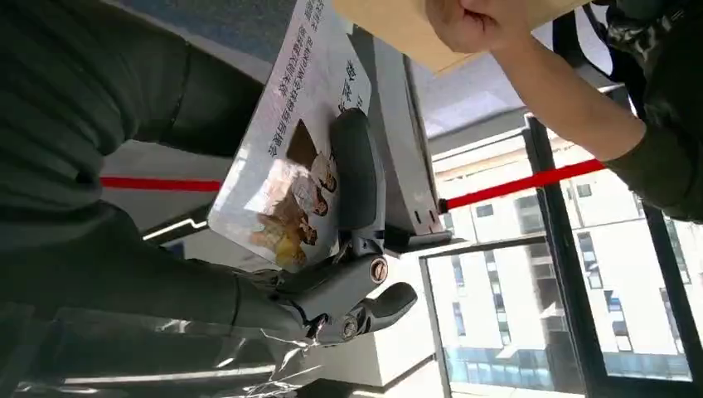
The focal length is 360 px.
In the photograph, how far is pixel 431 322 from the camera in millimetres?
3534

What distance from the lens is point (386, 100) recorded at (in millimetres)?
1295

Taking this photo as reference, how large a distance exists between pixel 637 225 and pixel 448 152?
5.119ft

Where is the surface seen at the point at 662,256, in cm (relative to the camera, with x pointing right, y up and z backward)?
(214.7, -38.1, -245.6)

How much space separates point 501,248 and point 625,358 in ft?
3.825

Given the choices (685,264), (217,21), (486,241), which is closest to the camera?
(217,21)

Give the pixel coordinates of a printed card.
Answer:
(283, 167)

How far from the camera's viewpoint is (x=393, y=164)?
1.217m

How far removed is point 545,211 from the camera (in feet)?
9.657

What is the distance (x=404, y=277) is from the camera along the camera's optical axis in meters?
3.490

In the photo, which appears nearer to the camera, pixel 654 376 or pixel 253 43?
pixel 253 43

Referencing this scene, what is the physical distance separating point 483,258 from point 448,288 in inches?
18.39

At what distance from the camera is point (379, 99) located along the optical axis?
126.2 centimetres

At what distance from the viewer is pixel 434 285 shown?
3622 millimetres

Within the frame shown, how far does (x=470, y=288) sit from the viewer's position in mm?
3404

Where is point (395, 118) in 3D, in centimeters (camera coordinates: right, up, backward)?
(15.6, 30.7, -132.1)

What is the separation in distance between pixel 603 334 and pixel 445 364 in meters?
1.408

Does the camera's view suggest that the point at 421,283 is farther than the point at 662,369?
Yes
